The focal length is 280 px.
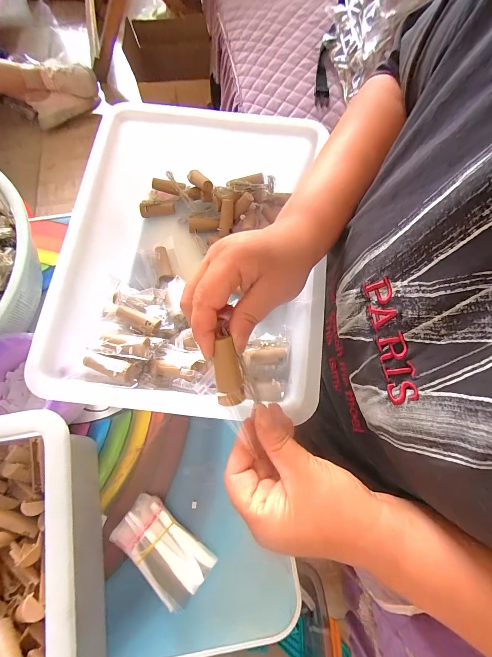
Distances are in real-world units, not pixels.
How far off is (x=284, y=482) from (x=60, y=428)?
215 millimetres

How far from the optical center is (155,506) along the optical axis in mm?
338

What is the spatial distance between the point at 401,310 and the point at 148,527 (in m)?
0.356

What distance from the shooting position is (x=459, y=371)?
0.551ft

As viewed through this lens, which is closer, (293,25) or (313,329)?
(313,329)

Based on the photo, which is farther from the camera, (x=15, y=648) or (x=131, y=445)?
(x=131, y=445)

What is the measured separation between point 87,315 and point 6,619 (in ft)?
0.935

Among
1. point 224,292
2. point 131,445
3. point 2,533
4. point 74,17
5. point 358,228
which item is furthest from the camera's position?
point 74,17

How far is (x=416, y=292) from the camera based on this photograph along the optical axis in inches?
7.02

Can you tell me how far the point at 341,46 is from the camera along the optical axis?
0.573m

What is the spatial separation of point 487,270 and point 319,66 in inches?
27.23

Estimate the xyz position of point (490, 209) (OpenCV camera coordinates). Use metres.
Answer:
(0.124, -0.060, 0.145)

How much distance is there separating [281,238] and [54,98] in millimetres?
1355

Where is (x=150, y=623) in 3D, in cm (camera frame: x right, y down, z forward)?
(-10.9, 33.4, 32.3)

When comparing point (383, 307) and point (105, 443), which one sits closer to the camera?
point (383, 307)

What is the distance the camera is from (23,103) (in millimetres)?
1043

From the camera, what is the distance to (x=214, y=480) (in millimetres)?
352

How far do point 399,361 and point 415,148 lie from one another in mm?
141

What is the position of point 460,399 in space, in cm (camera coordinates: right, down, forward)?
(12.5, 4.1, 16.6)

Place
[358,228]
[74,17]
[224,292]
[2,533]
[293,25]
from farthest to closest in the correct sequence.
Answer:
[74,17] > [293,25] > [2,533] > [358,228] > [224,292]

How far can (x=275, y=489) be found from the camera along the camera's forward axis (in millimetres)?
196

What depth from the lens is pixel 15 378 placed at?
35.7cm

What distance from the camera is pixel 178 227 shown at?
0.440 metres
